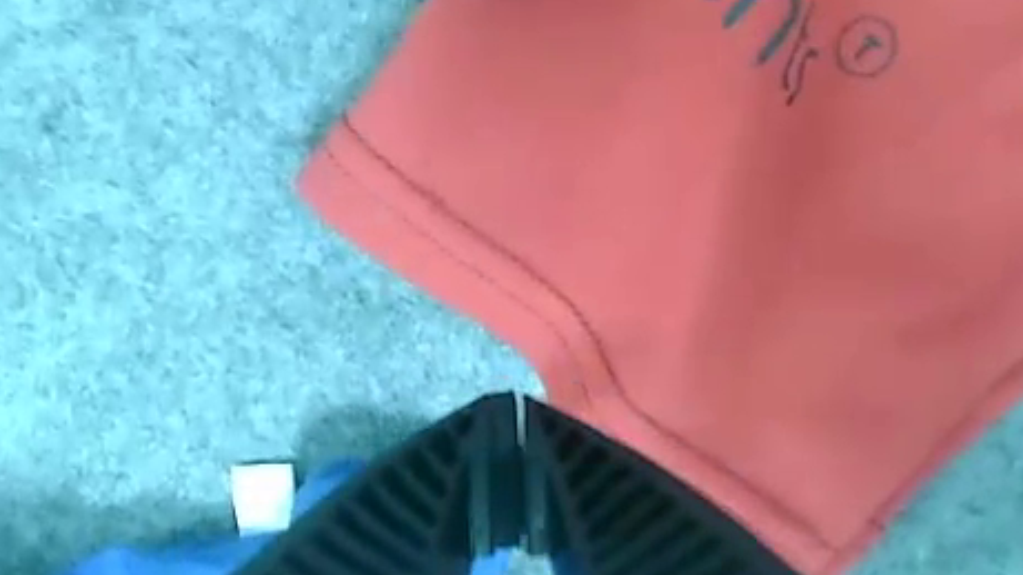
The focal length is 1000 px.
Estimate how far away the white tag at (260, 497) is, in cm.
21.9
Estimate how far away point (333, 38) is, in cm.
18.6
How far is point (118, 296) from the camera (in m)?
0.205
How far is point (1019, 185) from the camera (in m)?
0.187
